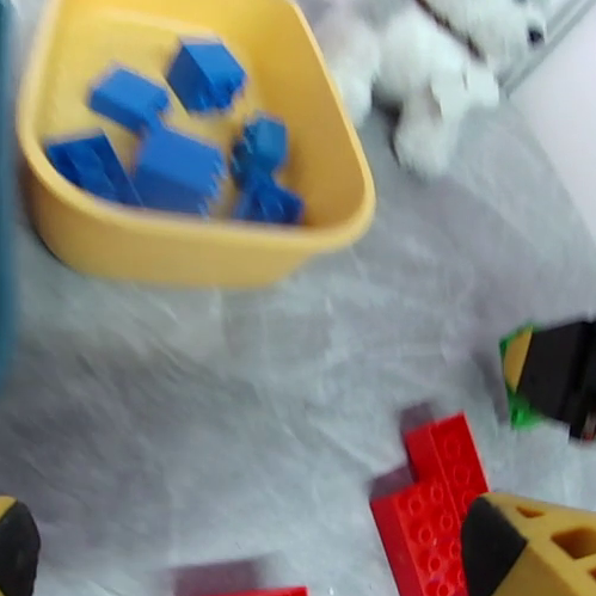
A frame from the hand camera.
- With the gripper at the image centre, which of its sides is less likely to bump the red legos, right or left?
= left
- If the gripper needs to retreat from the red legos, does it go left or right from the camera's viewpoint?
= left
